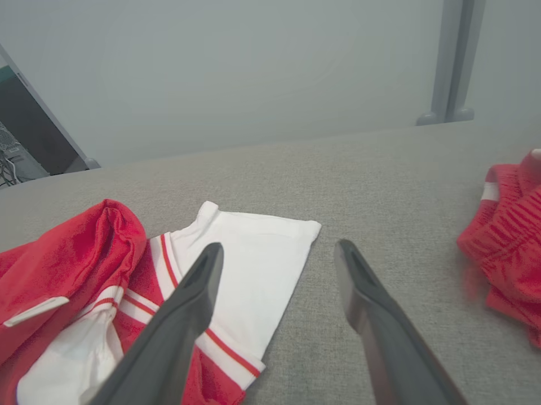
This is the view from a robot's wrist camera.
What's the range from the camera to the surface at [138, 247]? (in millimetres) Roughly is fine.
Approximately 216 millimetres.
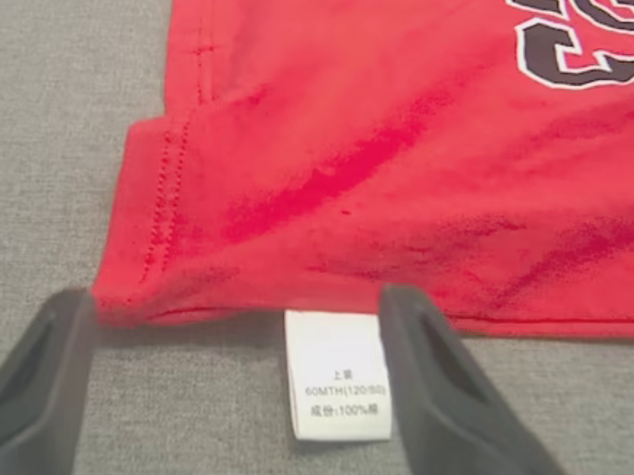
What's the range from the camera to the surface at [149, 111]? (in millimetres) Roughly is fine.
Approximately 248 millimetres.
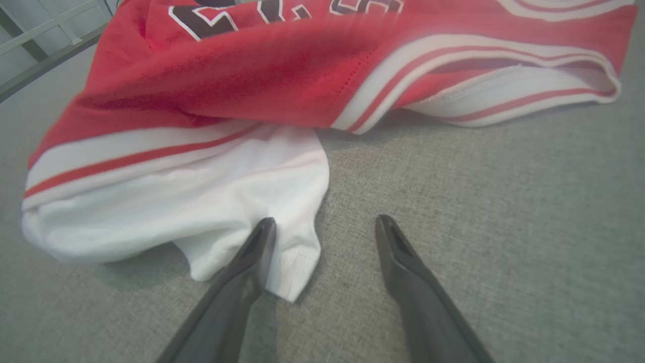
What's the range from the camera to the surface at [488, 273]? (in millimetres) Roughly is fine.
Approximately 77 millimetres.
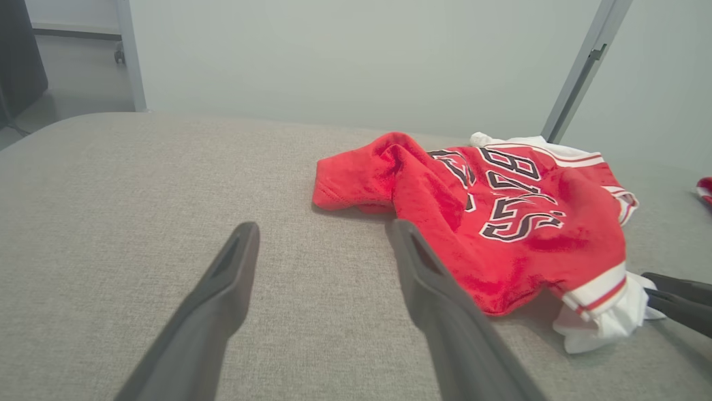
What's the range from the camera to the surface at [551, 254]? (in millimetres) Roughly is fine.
Approximately 243 millimetres.
